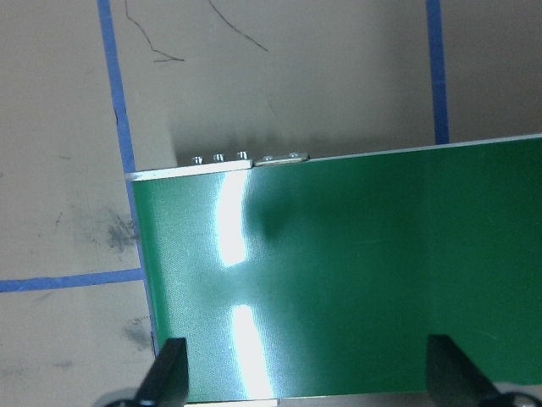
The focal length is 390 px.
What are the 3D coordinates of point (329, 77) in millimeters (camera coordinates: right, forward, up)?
(40, 289, 92)

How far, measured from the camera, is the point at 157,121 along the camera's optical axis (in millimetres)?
305

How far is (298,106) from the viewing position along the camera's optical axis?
294 mm

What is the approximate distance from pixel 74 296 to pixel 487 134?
354mm

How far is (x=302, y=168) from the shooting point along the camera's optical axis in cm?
23.5

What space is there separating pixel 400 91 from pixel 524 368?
19.9 centimetres

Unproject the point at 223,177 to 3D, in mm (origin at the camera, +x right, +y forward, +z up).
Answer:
(-31, 239, 15)

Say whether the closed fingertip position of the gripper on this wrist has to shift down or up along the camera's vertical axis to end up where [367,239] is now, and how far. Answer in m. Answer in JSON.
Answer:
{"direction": "up", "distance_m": 0.036}

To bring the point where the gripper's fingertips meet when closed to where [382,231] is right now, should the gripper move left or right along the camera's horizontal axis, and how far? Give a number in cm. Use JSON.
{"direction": "right", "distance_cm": 5.3}

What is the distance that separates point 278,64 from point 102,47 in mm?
136

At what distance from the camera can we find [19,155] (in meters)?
0.32

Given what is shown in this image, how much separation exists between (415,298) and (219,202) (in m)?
0.13

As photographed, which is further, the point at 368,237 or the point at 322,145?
the point at 322,145

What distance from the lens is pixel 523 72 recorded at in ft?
0.91

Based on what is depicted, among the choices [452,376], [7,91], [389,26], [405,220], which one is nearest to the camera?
[452,376]

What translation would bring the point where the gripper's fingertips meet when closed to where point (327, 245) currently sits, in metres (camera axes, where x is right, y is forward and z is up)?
(0.020, 0.080, 0.032)

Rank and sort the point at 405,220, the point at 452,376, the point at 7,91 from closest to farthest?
1. the point at 452,376
2. the point at 405,220
3. the point at 7,91

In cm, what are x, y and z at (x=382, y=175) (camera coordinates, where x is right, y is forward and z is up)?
(6.4, 23.2, 1.6)

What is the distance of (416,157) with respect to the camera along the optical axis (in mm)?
229

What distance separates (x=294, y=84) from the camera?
29.2 cm

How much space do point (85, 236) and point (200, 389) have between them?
15.9 cm

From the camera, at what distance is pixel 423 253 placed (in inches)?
9.31

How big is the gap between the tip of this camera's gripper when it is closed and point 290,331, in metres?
0.09

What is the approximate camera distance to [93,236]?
324mm

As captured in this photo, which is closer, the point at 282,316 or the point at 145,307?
the point at 282,316

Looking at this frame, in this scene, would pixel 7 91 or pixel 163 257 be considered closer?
pixel 163 257

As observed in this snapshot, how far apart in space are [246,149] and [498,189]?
173 mm
